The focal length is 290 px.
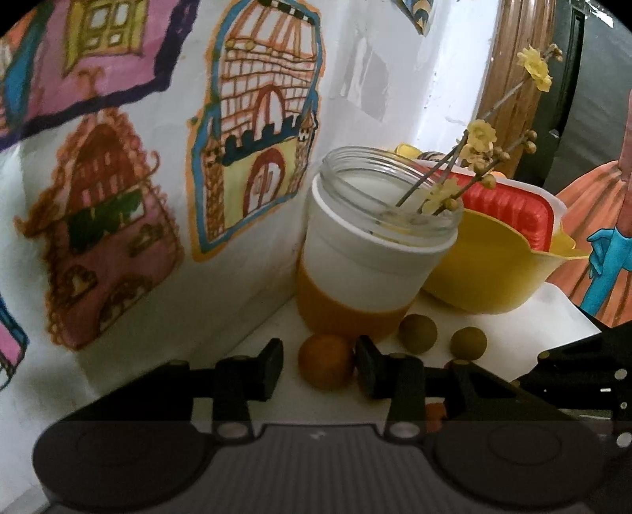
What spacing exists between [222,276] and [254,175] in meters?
0.044

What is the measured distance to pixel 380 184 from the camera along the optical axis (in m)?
0.153

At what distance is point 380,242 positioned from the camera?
12.4cm

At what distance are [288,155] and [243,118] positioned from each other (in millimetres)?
38

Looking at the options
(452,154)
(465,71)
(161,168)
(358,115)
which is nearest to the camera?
(161,168)

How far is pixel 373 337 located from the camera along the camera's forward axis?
177 mm

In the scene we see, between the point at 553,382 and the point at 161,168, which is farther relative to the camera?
the point at 553,382

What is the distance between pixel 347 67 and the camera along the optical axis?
5.24 inches

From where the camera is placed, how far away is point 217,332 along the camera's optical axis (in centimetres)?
13.9

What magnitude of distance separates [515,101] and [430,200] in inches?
11.38

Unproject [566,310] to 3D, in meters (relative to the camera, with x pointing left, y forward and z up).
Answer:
(-0.337, 0.289, -0.050)

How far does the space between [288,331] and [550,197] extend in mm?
224

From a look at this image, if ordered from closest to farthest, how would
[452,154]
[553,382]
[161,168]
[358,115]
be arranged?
[161,168]
[553,382]
[452,154]
[358,115]

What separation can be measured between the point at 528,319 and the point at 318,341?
0.249 metres

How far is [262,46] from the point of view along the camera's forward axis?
76 millimetres

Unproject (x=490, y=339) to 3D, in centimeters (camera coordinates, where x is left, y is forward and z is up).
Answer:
(-15.2, 22.2, -5.8)

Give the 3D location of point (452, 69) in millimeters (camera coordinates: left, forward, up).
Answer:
(-176, 285, 268)

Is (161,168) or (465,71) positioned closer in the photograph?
(161,168)

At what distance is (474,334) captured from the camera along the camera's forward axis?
0.629 feet

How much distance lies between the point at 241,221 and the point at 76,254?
69mm

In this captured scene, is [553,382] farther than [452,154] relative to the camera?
No

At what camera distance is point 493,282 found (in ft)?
0.612

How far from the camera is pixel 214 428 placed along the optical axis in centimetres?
6.1
